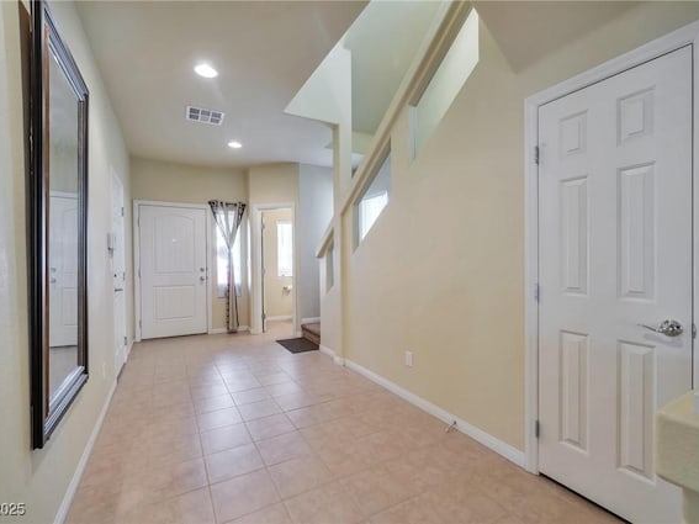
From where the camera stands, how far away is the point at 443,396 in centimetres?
250

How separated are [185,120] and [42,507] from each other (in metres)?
3.48

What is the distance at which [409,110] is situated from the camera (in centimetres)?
285

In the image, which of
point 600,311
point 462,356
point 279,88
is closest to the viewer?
point 600,311

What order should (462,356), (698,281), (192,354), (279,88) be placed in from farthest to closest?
(192,354) → (279,88) → (462,356) → (698,281)

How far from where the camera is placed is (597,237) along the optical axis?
5.31 feet

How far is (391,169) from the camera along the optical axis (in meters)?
3.06

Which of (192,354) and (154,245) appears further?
(154,245)

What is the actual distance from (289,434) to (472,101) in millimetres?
2528

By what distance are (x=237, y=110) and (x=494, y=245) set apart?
113 inches

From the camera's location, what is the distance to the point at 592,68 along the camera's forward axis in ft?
5.29

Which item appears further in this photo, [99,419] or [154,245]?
[154,245]

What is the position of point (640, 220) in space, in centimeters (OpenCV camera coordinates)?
(126, -18, 147)

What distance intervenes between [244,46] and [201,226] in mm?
3558

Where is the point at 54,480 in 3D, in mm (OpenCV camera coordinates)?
(-1294, 958, 1501)

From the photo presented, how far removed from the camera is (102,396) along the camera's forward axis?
2575mm

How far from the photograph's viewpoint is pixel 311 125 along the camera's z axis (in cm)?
392

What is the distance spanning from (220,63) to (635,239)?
2.94 meters

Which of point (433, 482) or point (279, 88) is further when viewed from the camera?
point (279, 88)

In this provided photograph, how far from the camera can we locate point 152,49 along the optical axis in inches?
97.9

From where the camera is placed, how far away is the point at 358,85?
460cm

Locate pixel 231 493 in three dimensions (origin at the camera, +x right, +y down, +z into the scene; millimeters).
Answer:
(-609, 1191, 1756)

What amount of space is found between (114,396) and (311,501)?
7.39ft
